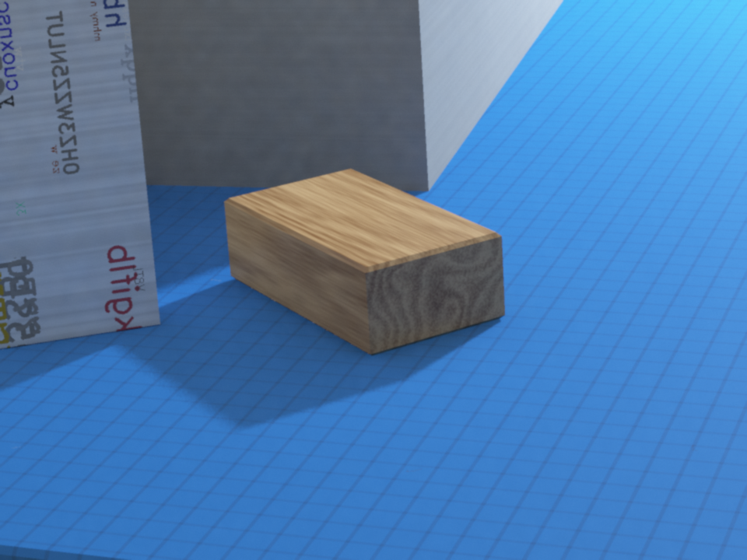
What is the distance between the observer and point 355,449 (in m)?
0.67

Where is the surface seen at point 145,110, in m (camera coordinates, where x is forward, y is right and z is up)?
(0.928, -0.098, 0.072)

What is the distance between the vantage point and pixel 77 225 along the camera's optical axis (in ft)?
2.50

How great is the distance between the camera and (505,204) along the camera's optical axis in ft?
2.91

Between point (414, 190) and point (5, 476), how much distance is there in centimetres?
29.1

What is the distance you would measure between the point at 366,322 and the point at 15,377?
0.12 metres

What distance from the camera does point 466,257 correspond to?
29.59 inches

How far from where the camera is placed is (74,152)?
752 millimetres

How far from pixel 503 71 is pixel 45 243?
0.35 meters

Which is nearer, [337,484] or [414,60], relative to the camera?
[337,484]

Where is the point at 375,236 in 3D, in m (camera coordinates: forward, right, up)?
(0.761, 0.001, 0.015)

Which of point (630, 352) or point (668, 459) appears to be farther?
point (630, 352)

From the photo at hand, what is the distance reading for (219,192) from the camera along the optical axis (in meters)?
0.92

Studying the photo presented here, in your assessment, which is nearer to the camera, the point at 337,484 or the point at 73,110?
the point at 337,484

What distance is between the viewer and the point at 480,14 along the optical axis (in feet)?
3.28

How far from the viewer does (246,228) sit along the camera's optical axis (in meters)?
0.80

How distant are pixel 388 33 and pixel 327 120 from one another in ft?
0.15
